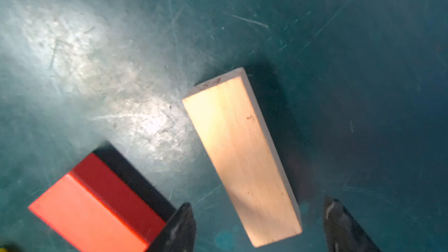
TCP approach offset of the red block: 10 millimetres.
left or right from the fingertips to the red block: Left.
